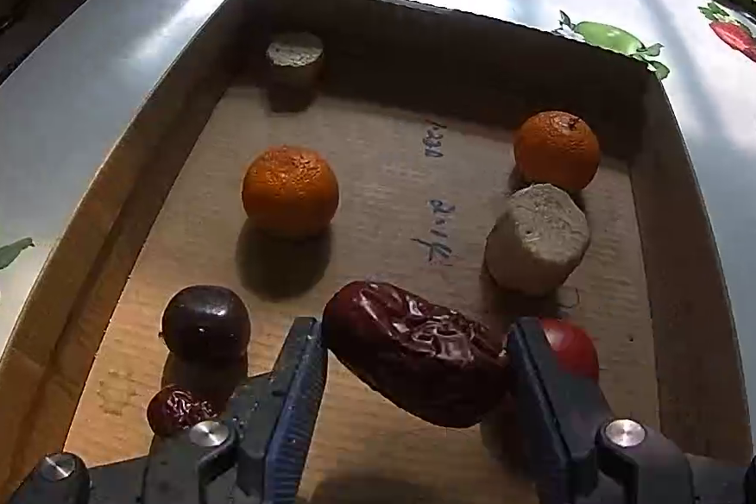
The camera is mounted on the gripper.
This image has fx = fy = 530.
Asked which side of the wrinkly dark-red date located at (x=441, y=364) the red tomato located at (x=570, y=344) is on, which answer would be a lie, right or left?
left
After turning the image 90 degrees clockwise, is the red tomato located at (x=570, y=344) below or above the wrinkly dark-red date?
below
